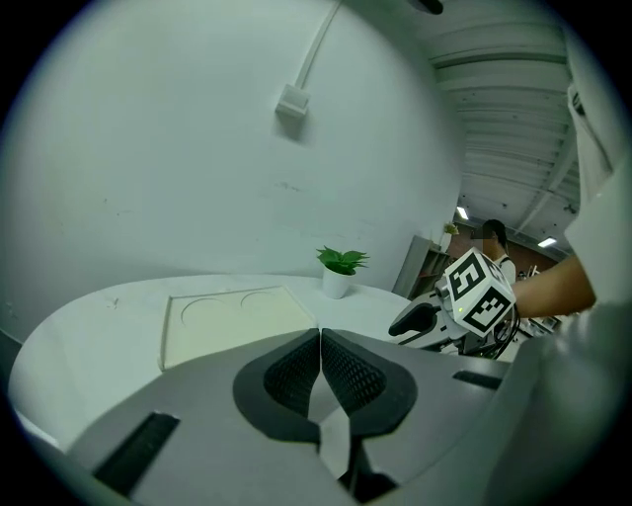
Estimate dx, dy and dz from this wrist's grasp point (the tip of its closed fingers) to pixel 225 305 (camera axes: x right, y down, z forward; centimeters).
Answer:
(-17.2, 3.8, 12.4)

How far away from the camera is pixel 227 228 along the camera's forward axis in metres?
0.403

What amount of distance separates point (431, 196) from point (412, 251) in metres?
0.449

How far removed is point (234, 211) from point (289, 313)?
0.331 metres

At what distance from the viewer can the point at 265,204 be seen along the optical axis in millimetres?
431

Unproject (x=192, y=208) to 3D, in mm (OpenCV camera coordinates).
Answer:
(-348, -130, 331)

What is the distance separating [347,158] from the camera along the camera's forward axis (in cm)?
49.9

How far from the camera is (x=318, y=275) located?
0.643m

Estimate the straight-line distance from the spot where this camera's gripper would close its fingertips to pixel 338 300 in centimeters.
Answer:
38.5

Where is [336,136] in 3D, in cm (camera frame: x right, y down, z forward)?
(6.5, -41.9, 44.6)

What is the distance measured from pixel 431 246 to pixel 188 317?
4.261 ft

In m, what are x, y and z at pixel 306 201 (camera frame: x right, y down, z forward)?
(-0.038, -0.185, 0.492)

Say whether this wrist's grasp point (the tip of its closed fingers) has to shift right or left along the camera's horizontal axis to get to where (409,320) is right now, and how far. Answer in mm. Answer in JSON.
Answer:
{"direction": "right", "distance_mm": 160}

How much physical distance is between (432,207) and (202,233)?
4.620 ft

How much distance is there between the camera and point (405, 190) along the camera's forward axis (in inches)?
28.83

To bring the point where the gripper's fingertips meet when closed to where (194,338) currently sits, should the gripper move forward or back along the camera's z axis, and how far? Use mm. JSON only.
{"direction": "forward", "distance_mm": 44}

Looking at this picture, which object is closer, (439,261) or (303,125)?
(303,125)

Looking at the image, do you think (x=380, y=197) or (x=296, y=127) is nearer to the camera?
(x=296, y=127)

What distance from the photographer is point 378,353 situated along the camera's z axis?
0.066 metres

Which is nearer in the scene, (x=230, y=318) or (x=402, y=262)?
(x=230, y=318)

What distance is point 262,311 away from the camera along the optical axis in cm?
25.1

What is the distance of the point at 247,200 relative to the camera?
1.317ft

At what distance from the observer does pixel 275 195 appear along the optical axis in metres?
0.435

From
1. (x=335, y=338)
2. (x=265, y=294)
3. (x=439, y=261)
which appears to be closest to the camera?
(x=335, y=338)

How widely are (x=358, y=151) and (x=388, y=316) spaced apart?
62.4cm

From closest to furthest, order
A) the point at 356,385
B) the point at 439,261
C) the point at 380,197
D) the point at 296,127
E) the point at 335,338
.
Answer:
the point at 356,385
the point at 335,338
the point at 296,127
the point at 380,197
the point at 439,261

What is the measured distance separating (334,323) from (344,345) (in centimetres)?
32.2
